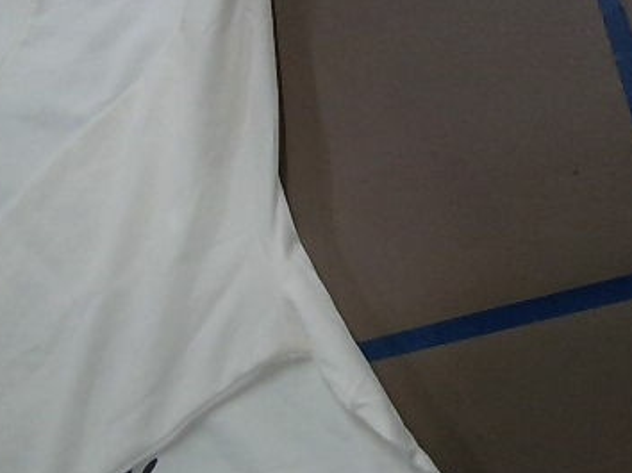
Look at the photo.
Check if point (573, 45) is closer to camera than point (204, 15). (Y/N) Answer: Y
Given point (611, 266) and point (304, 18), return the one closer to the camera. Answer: point (611, 266)
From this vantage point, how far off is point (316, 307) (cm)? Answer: 36.9
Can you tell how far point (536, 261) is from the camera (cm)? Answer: 34.6
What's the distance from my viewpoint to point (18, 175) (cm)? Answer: 44.9
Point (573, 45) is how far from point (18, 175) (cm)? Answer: 29.0
